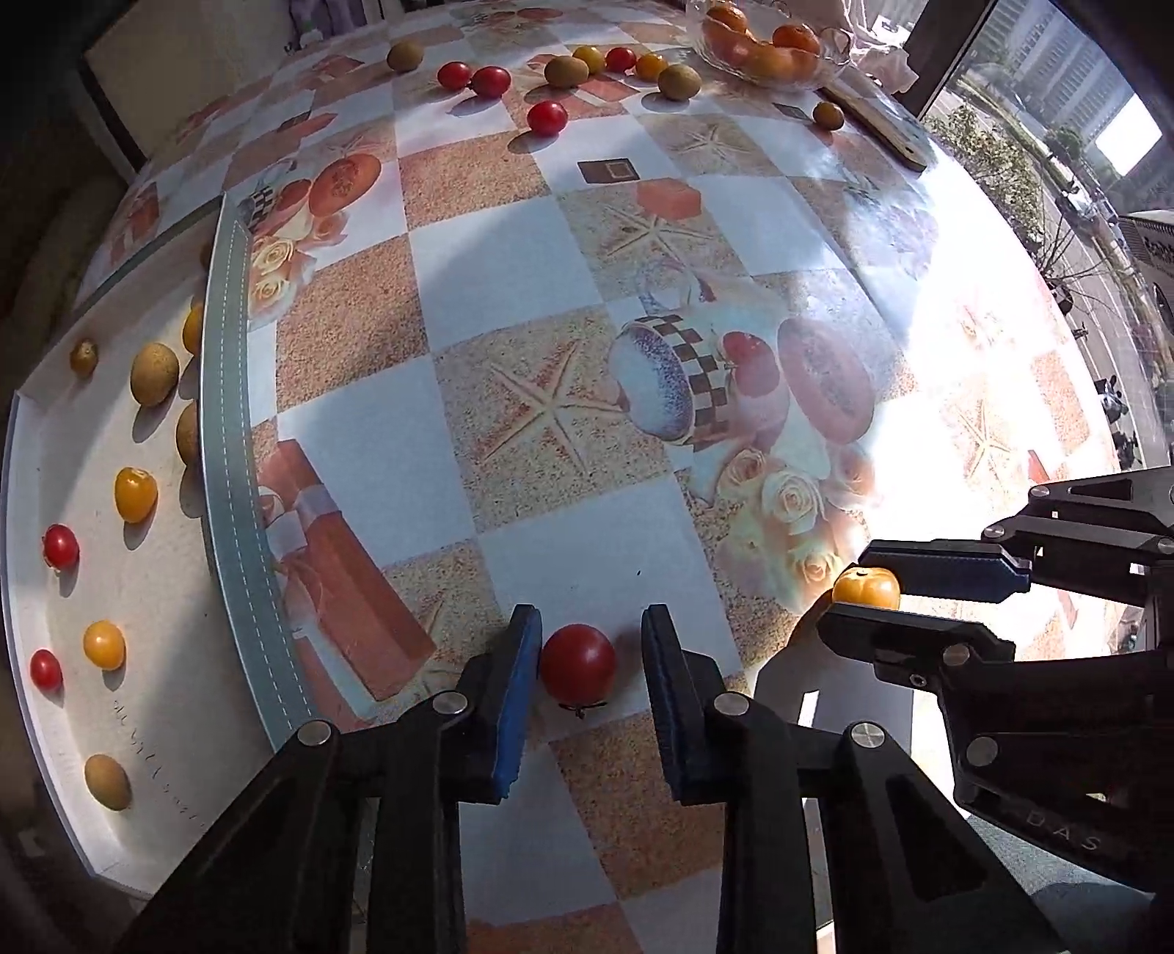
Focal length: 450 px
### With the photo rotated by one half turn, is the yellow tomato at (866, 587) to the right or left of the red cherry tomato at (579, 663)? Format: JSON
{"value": "left"}

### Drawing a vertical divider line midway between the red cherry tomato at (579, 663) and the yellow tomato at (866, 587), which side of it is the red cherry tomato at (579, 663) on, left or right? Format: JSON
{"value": "left"}

